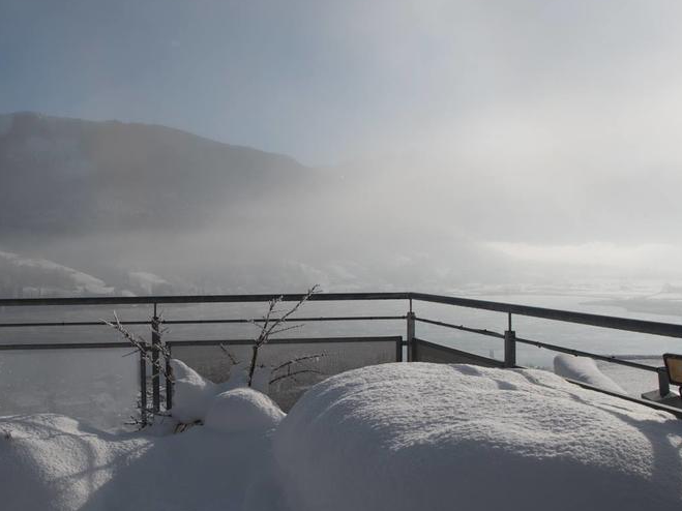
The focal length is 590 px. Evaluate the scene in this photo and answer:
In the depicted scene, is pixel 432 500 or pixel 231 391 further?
pixel 231 391

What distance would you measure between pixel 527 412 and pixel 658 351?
1.87 metres

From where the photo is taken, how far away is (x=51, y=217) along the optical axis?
55.5 m

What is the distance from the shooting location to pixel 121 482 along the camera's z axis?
245 centimetres

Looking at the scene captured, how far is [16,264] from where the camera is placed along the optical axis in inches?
1863

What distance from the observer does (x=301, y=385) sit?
441 centimetres

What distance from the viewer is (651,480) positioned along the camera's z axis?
119cm

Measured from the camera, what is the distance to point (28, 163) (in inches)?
2336

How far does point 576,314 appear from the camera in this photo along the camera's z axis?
3.16 m

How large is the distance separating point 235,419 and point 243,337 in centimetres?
136

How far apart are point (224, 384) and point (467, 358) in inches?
62.9

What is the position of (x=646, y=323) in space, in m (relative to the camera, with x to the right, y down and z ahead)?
(1.19, 0.28, 2.59)

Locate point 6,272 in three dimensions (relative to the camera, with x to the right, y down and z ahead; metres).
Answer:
(-27.53, 1.40, 45.22)

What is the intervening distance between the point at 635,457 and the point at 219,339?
10.8ft

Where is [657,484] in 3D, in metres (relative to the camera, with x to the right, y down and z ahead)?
(0.57, 0.43, 1.19)

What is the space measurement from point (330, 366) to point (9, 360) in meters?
2.30

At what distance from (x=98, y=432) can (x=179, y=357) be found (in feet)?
4.27

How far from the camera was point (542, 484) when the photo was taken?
118cm

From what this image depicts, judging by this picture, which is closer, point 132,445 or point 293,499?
point 293,499

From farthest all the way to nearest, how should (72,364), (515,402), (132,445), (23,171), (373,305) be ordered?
(23,171)
(373,305)
(72,364)
(132,445)
(515,402)

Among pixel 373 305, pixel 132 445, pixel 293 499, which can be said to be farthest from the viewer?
pixel 373 305

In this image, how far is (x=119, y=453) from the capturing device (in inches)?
103

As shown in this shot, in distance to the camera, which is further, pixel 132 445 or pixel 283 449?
pixel 132 445
